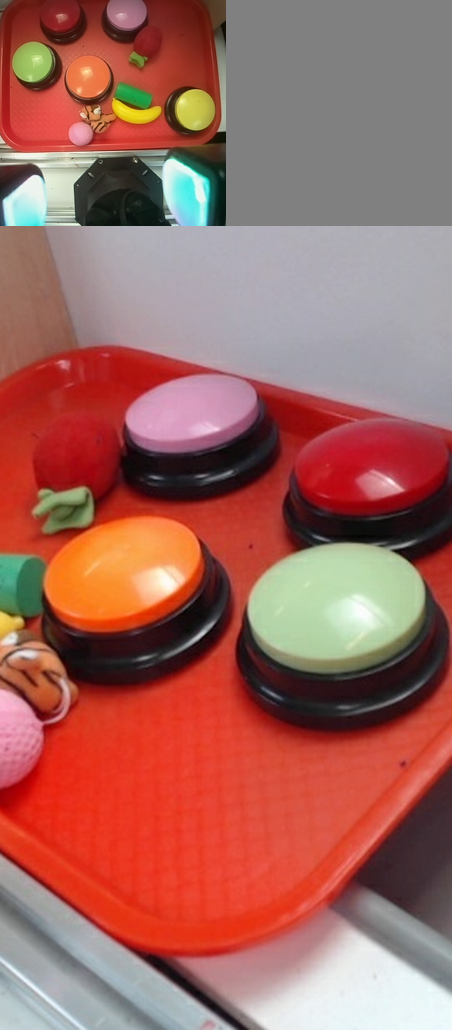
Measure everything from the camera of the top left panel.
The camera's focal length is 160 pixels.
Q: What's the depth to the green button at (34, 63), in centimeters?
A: 26.1 cm
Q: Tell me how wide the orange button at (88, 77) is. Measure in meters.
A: 0.079 m
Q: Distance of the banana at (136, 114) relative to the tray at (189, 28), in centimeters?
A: 21.1 cm
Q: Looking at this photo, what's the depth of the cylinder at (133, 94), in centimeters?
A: 26.6 cm
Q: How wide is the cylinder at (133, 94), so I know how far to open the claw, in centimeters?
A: 3.0 cm
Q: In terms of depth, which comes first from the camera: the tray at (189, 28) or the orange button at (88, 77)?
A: the orange button
